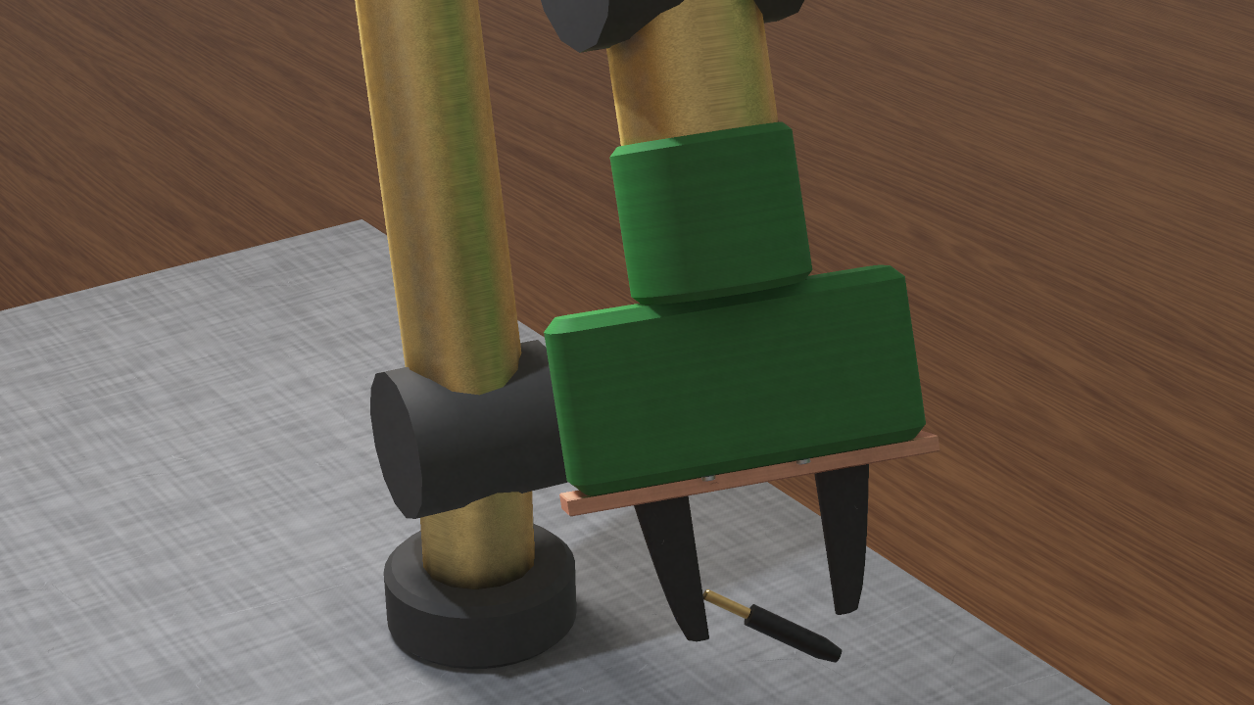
From the viewpoint of this photo, the spot at pixel (x=985, y=384) is 112 inches away.
In camera coordinates, the plug at (x=779, y=628) has a depth of 31 inches.
The spot at pixel (x=669, y=589) lies at a distance from the spot at pixel (x=985, y=384) of about 84 inches.
The spot at pixel (x=562, y=548) lies at a distance from the plug at (x=779, y=628) of about 13 inches.
The spot at pixel (x=461, y=83) has a depth from the camera of 39 inches.
The distance between the lens and the spot at pixel (x=72, y=266) is 128 inches.
From where the picture was taken, the spot at pixel (x=562, y=548) is about 43 inches away.
